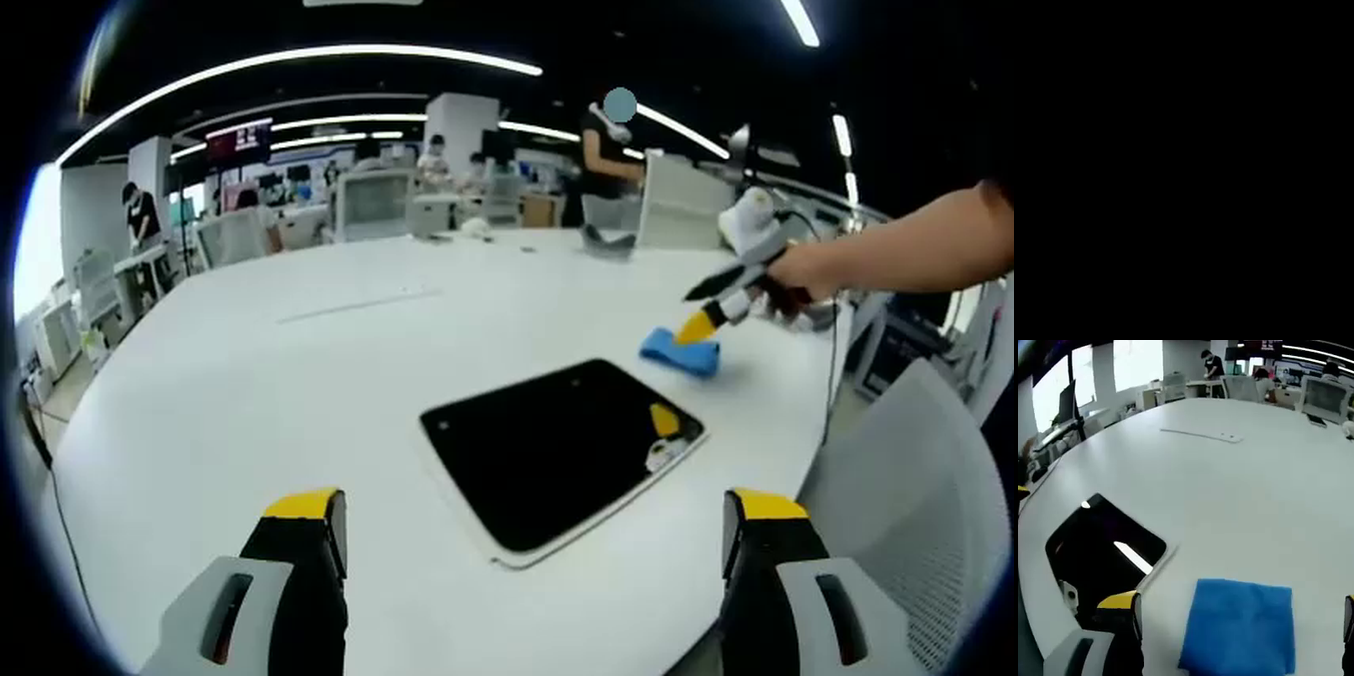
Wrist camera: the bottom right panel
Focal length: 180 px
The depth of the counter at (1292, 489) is 0.26 metres.
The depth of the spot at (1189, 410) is 0.78 metres.
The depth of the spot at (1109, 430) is 0.77 metres.
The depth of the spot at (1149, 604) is 0.17 metres.
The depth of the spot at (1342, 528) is 0.18 metres.
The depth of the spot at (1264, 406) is 0.77 metres.
